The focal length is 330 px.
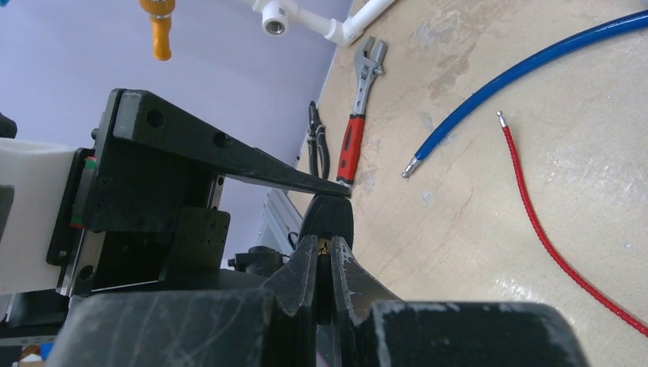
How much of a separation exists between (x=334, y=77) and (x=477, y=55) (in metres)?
0.301

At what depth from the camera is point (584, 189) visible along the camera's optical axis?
0.259m

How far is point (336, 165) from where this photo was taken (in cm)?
56.5

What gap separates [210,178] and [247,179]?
3.4 centimetres

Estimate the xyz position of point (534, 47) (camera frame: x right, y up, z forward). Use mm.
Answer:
(191, 132, 307)

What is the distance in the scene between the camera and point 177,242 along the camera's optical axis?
0.179 meters

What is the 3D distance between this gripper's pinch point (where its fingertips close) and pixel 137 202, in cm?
8.8

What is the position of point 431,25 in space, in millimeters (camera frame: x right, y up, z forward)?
(129, 207, 421)

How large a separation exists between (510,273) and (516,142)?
0.397 feet

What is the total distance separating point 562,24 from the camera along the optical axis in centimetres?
28.8

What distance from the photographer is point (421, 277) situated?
384 mm

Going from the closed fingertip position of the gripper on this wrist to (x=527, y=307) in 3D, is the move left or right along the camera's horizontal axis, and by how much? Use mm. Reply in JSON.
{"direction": "right", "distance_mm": 21}

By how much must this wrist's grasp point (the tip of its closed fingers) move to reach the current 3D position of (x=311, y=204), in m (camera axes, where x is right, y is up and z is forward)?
(-0.008, 0.017, 0.031)

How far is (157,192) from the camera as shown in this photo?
0.161 m

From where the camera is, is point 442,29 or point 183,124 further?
point 442,29

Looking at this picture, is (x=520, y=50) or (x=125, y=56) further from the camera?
(x=125, y=56)

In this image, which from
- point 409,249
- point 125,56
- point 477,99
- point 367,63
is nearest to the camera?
point 477,99

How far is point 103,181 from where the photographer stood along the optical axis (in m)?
0.134

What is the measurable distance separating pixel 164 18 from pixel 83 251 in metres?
0.327

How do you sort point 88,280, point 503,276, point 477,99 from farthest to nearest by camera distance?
point 477,99 > point 503,276 > point 88,280

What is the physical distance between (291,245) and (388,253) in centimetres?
25.5

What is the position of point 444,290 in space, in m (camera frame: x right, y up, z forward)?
(0.123, -0.109, 0.355)

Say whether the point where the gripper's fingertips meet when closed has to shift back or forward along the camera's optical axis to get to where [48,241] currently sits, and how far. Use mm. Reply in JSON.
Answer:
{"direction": "back", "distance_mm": 18}

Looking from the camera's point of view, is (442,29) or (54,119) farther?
(54,119)

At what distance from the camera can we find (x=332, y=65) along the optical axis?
0.624 meters

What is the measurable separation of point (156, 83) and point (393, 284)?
51.3cm

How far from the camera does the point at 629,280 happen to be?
0.754 ft
